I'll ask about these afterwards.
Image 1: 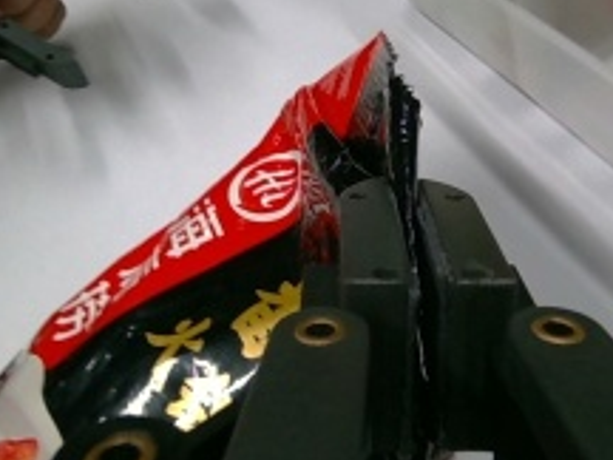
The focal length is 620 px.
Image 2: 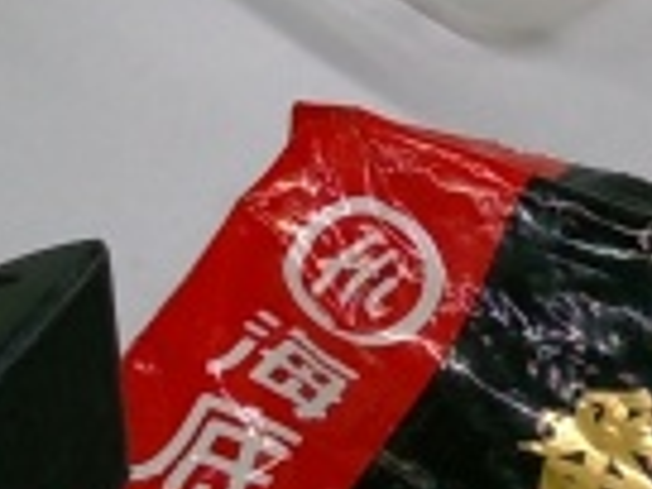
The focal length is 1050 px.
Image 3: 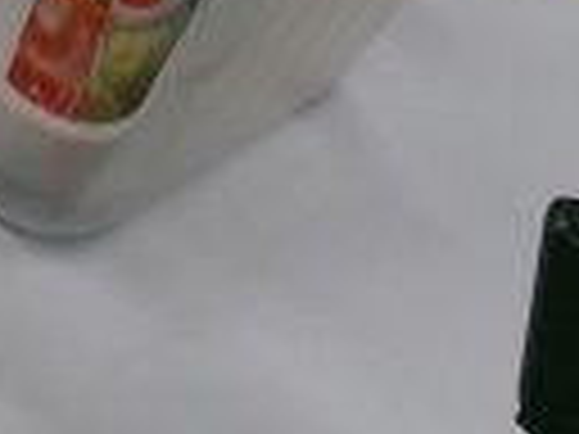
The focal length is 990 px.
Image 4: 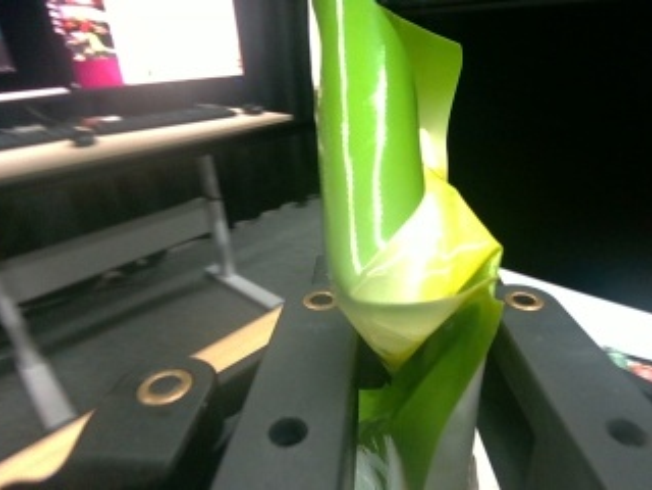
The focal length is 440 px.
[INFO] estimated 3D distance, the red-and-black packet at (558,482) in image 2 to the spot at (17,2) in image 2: 19 centimetres
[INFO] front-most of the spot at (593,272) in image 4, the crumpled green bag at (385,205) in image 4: the crumpled green bag at (385,205) in image 4
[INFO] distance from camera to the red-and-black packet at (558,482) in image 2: 15 centimetres
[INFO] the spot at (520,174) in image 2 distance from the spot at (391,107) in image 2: 7 centimetres
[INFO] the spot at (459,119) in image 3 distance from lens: 32 centimetres
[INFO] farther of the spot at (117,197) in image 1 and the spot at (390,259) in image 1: the spot at (117,197) in image 1
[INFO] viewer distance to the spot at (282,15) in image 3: 20 centimetres
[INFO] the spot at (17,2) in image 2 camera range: 28 centimetres
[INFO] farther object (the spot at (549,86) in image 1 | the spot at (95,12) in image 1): the spot at (95,12) in image 1
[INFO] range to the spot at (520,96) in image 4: 106 centimetres
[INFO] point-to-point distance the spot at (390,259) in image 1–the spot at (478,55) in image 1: 19 centimetres
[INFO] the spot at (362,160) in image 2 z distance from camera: 19 centimetres
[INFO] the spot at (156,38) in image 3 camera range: 18 centimetres
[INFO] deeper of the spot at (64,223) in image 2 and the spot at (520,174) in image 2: the spot at (64,223) in image 2
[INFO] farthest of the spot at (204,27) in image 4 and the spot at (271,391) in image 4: the spot at (204,27) in image 4
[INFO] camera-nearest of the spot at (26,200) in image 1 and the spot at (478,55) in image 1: the spot at (478,55) in image 1
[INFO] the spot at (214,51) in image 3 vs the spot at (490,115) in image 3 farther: the spot at (490,115) in image 3
